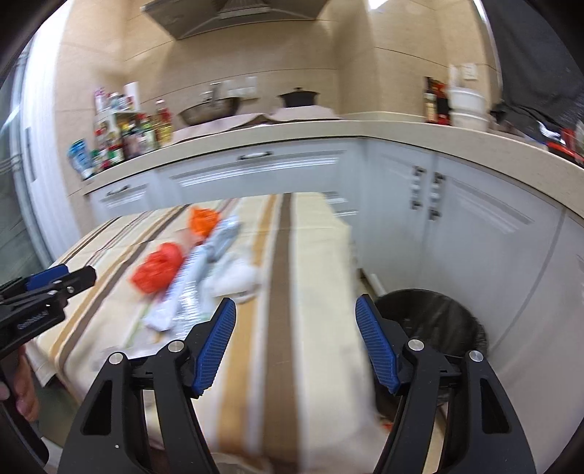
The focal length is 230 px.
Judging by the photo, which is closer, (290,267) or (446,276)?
(290,267)

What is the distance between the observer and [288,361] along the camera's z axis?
167mm

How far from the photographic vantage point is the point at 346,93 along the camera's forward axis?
3.421 ft

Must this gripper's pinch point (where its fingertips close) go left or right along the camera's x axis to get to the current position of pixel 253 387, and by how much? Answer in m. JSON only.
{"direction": "left", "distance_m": 0.033}

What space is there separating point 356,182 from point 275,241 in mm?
637

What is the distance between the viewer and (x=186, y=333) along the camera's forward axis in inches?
7.17

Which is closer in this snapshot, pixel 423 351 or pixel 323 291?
pixel 423 351

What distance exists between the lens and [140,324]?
205 millimetres

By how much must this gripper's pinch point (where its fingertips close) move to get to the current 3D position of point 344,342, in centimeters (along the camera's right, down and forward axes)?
(4.2, 4.8, 4.9)

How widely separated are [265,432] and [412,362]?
117mm

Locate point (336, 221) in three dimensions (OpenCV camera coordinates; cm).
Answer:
(7.4, -4.3, 39.2)

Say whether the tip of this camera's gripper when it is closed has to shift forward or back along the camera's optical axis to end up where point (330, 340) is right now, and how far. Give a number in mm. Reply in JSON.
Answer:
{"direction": "forward", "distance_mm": 53}

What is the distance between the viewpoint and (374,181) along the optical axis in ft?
2.558

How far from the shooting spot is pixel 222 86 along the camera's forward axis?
0.955 metres

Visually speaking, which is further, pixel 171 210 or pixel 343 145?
pixel 343 145

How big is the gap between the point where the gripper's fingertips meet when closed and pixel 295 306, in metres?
0.096

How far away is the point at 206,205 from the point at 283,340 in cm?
45.9

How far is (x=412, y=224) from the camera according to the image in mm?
591

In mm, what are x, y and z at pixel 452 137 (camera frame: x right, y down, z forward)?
(313, -216, 327)

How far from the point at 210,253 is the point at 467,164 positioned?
49.8 cm

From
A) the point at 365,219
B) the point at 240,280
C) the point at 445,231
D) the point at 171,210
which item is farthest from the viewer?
the point at 365,219

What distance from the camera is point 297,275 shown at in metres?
0.267

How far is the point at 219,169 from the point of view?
0.751 meters

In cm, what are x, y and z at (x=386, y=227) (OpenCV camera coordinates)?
(32.8, -6.4, 76.1)

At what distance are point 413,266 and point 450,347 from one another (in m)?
0.301

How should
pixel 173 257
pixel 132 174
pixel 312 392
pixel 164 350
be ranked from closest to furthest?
pixel 164 350 < pixel 312 392 < pixel 173 257 < pixel 132 174

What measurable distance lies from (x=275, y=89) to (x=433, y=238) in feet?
3.825
